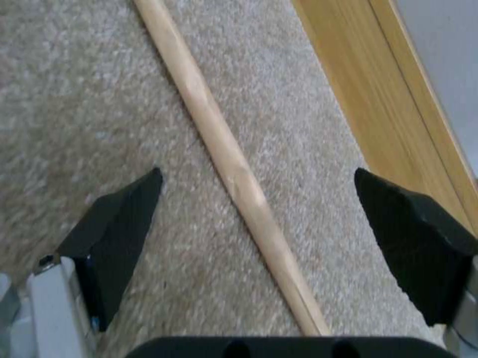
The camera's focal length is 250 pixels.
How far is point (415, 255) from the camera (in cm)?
8.9
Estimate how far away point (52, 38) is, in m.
0.11
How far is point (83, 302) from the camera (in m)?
0.07
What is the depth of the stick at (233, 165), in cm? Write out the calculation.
Actual span ≈ 1.9 cm
Edges: (218, 174), (246, 159)
Span in the image = √((246 − 218)² + (174 − 159)²) = 32 px
Distance = focal length × actual span / span in the image = 250 × 1.9 / 32 = 14.8 cm
